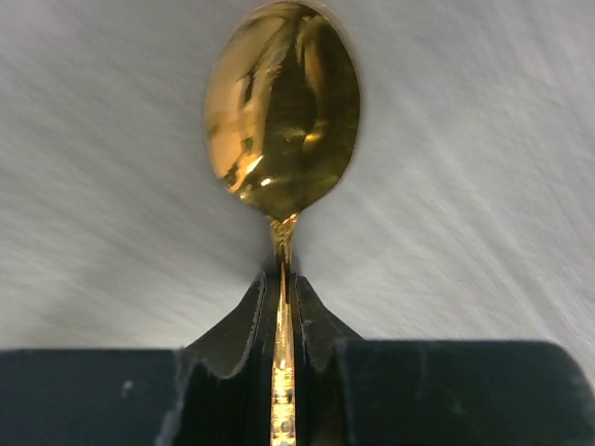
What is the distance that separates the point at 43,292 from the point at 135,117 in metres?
0.073

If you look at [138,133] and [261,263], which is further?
[261,263]

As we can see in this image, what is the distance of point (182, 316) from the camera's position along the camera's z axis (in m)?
0.153

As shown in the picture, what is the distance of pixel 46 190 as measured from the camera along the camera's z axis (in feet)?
0.393

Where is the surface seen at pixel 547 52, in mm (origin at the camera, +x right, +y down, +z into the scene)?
(76, -52, 124)

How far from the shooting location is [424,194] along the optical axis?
14.3 centimetres

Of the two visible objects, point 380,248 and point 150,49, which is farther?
point 380,248

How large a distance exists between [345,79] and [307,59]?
0.50 inches

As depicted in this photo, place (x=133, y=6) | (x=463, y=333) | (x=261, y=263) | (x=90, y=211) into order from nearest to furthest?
(x=133, y=6) < (x=90, y=211) < (x=261, y=263) < (x=463, y=333)

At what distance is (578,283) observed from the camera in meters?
0.180

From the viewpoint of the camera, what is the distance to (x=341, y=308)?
16.4cm

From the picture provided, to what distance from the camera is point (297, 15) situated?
104 millimetres

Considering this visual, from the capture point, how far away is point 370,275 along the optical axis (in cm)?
15.8

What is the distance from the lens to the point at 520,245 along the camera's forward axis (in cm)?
16.2

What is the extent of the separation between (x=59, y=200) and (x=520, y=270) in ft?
0.578

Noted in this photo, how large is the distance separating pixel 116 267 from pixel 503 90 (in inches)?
5.49

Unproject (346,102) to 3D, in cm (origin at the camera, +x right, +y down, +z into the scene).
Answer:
(1.4, -3.4, 11.6)

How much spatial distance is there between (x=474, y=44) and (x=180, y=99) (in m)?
0.086

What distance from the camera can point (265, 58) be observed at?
0.105 meters

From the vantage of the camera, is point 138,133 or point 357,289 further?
point 357,289

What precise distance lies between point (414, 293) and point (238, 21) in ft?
0.394

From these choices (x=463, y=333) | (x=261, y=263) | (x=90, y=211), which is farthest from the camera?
(x=463, y=333)

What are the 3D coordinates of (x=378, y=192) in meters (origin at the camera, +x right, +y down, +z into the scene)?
(0.028, -0.010, 0.139)
